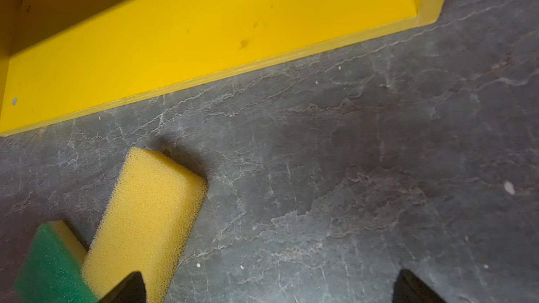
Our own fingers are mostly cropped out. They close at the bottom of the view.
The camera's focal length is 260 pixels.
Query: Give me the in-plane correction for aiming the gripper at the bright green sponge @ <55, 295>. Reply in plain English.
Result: For a straight-on approach to the bright green sponge @ <55, 295>, shift the end effector 190 millimeters to the left and 132 millimeters down.
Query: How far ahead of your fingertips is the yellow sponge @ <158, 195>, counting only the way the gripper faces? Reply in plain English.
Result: To be level with the yellow sponge @ <158, 195>, the gripper must still advance 96 millimeters.
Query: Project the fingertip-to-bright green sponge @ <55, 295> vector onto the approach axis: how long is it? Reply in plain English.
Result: The approach depth from the fingertips to the bright green sponge @ <55, 295> is about 88 millimeters.
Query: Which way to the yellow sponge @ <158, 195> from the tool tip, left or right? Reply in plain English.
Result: For alignment with the yellow sponge @ <158, 195>, the direction of travel is left.
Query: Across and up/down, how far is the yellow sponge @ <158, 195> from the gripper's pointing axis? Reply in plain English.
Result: In the end effector's frame, pointing the fingers straight at the yellow sponge @ <158, 195> calls for a shift of 82 millimeters to the left and 34 millimeters down.
